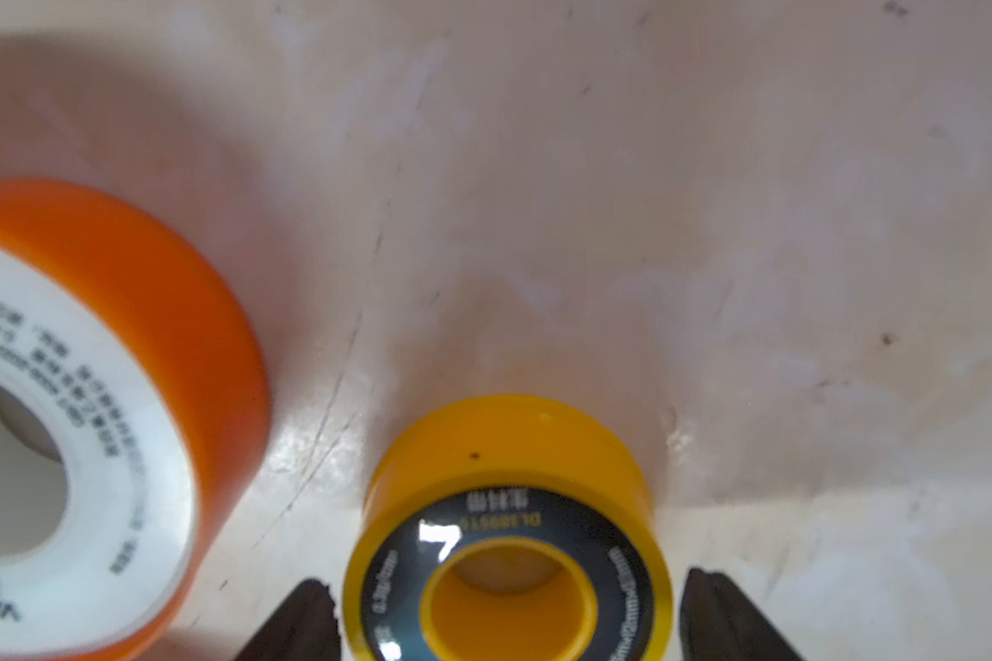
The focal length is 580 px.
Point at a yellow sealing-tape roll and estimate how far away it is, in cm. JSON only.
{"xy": [505, 593], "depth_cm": 11.1}
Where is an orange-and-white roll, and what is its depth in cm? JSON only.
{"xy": [23, 493], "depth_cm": 9.7}
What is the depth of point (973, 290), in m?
0.099
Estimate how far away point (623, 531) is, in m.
0.090
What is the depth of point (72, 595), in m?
0.088
